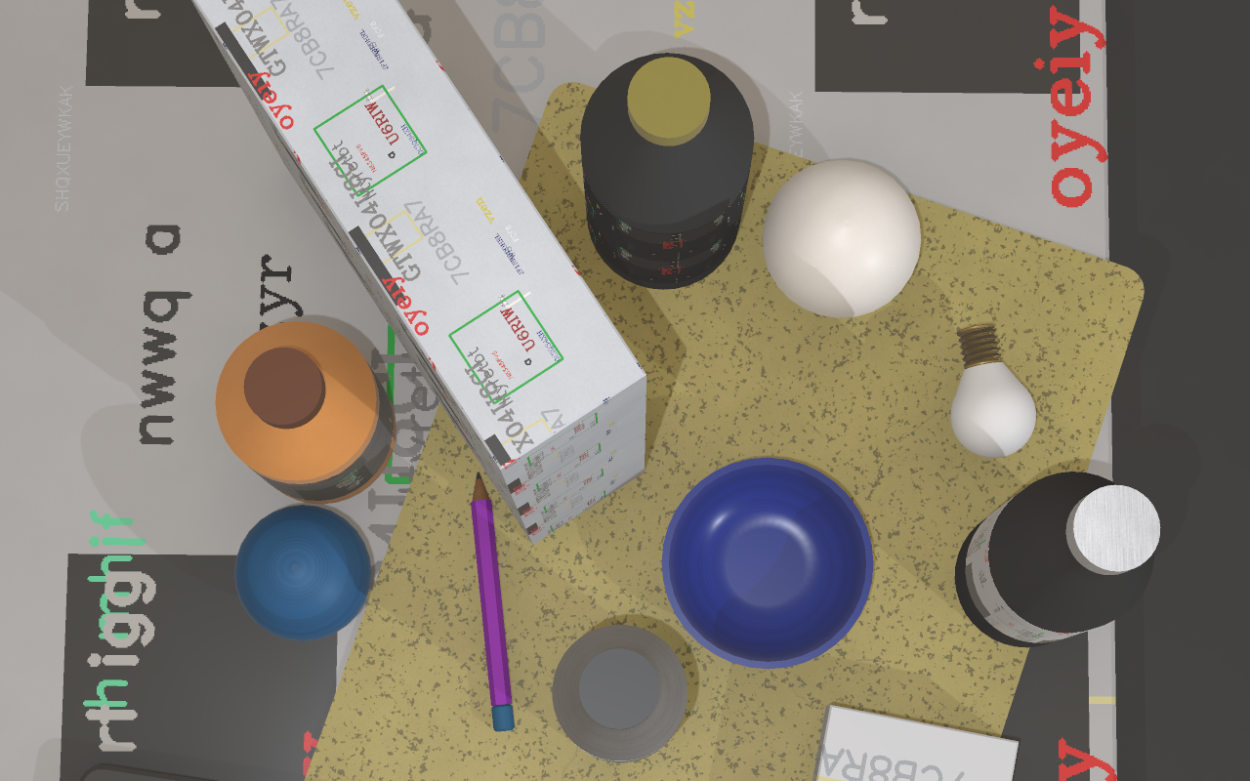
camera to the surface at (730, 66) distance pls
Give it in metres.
As far as I can tell, the surface at (730, 66) is 1.23 metres from the camera.
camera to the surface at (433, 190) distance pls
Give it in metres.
As far as I can tell, the surface at (433, 190) is 0.92 metres from the camera.
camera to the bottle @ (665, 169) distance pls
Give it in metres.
As far as I can tell, the bottle @ (665, 169) is 1.04 metres from the camera.
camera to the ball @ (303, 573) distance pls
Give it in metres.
As far as I can tell, the ball @ (303, 573) is 1.14 metres from the camera.
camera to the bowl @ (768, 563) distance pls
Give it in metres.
As far as I can tell, the bowl @ (768, 563) is 1.19 metres from the camera.
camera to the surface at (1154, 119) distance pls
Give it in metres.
As far as I can tell, the surface at (1154, 119) is 2.04 metres from the camera.
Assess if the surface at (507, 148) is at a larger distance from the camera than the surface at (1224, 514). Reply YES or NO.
NO.
